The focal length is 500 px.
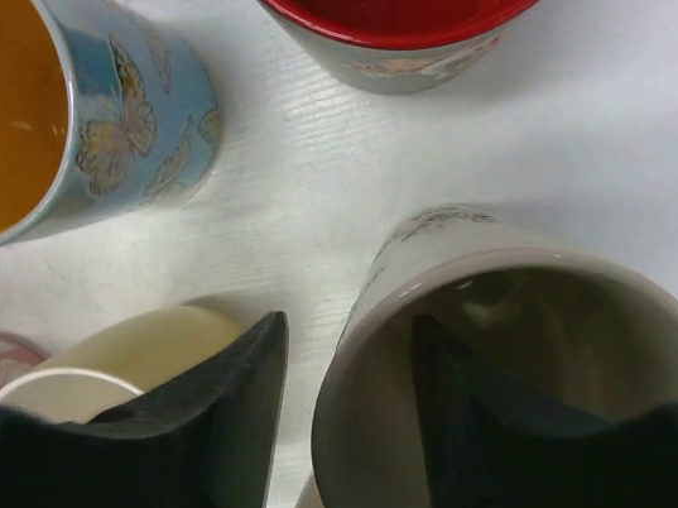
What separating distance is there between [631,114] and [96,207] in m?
0.22

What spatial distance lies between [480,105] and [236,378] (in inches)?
6.99

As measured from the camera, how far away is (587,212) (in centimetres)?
22.6

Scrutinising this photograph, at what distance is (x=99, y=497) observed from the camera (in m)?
0.05

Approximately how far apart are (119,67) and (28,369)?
7.11 inches

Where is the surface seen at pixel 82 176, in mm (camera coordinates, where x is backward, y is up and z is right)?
(-137, 21, -69)

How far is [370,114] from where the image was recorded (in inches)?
8.96

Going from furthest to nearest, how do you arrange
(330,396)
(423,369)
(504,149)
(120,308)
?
(120,308) → (504,149) → (423,369) → (330,396)

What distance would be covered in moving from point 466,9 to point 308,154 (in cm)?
9.3

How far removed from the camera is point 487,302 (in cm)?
21.3

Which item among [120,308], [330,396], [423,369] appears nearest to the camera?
[330,396]

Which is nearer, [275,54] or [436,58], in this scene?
[436,58]

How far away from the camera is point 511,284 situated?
8.18 inches

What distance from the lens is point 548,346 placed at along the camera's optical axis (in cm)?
17.5

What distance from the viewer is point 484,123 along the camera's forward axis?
223 mm

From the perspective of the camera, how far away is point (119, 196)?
0.17 metres

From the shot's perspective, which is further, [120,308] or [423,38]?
[120,308]

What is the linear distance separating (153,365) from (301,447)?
0.13m

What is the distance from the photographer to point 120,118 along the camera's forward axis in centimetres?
14.8

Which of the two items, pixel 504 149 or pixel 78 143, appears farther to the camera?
pixel 504 149

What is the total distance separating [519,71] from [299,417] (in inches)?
7.93

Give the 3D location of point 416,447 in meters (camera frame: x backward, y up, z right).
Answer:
(-0.150, -0.059, 0.024)

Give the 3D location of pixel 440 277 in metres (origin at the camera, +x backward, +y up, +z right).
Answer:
(-0.090, -0.004, 0.018)
